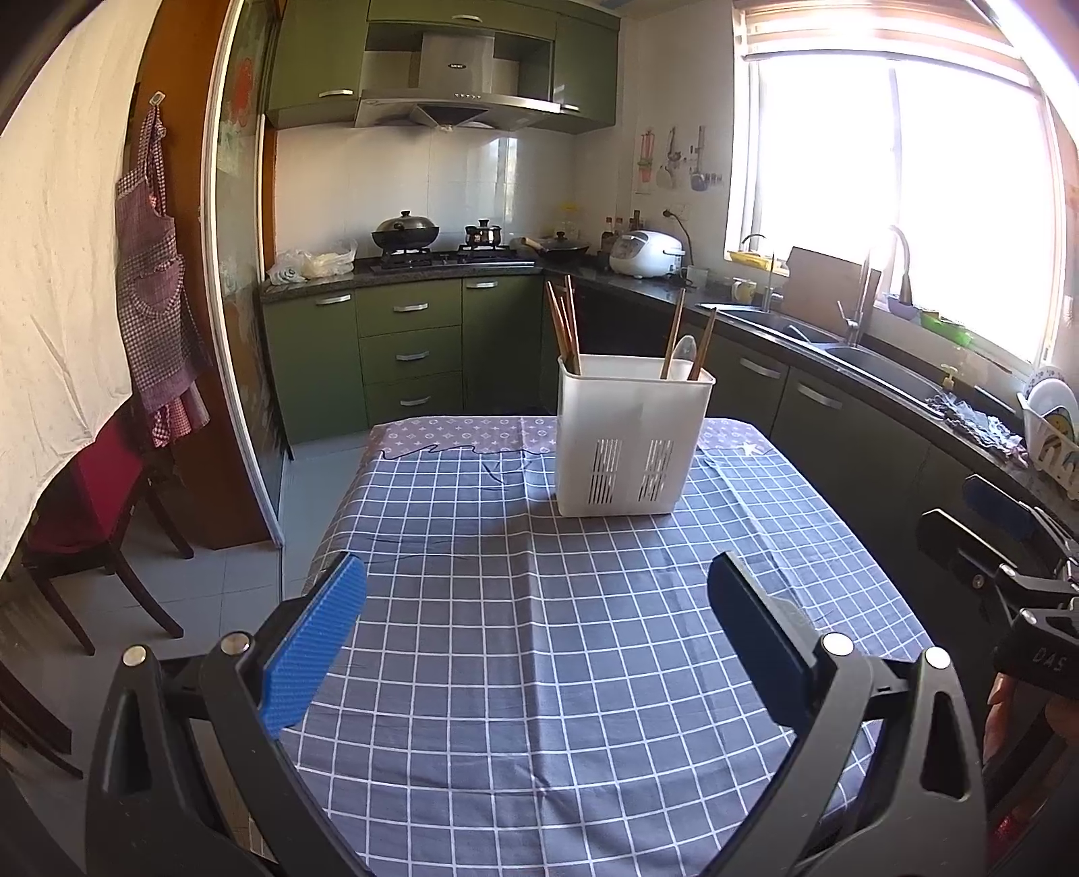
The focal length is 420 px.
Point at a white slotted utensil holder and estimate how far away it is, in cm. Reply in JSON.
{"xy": [634, 434], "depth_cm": 37.8}
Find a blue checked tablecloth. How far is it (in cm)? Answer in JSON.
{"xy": [540, 641], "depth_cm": 29.5}
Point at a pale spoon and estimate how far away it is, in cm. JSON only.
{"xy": [685, 350], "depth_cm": 39.5}
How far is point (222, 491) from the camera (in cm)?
109.6
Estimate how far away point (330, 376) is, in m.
1.64
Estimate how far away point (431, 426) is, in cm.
59.4
